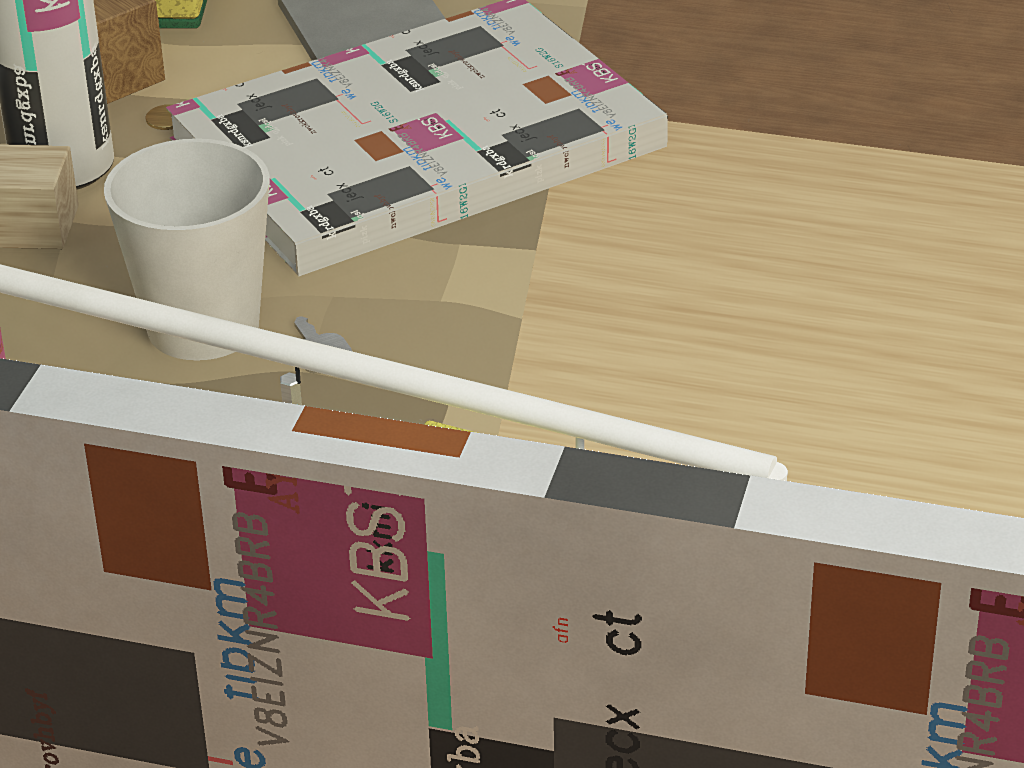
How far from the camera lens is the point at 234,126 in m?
1.331

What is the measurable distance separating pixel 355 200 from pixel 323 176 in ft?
0.091

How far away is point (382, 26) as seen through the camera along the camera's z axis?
1432mm

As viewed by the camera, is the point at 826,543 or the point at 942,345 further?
the point at 942,345

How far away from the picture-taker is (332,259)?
1.265m

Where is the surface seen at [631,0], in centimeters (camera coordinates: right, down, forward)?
(12.8, -40.9, 277.0)

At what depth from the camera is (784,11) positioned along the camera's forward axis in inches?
108.08

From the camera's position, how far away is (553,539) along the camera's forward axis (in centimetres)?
63.1

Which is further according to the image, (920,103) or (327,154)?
(920,103)

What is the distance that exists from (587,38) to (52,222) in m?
1.497

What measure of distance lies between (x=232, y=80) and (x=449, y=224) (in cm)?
18.5

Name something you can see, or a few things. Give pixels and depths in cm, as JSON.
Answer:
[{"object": "cup", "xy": [193, 254], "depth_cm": 116.0}]

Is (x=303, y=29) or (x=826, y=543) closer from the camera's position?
(x=826, y=543)

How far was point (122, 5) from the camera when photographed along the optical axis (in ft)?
4.497

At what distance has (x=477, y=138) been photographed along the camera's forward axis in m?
1.318

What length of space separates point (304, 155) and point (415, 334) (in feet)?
0.460

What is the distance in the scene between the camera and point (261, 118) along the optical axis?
1.337 metres

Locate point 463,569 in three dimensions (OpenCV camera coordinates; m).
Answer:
(-0.012, 0.046, 0.645)
